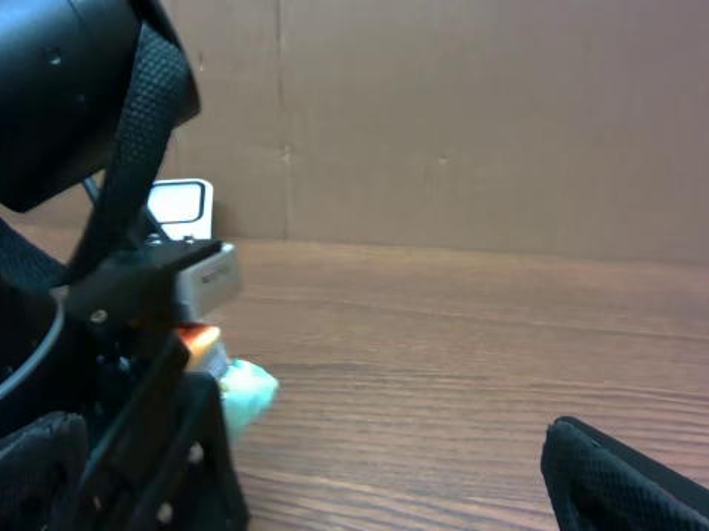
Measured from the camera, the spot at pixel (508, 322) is 0.476 meters away.
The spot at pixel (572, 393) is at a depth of 0.386 meters.
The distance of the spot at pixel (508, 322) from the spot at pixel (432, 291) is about 0.088 meters.
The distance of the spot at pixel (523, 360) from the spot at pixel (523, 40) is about 0.333 meters.
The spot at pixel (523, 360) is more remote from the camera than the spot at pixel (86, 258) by 0.294 meters.
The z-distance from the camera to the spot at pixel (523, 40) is 0.515 meters.
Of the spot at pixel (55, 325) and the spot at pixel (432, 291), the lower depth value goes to the spot at pixel (55, 325).
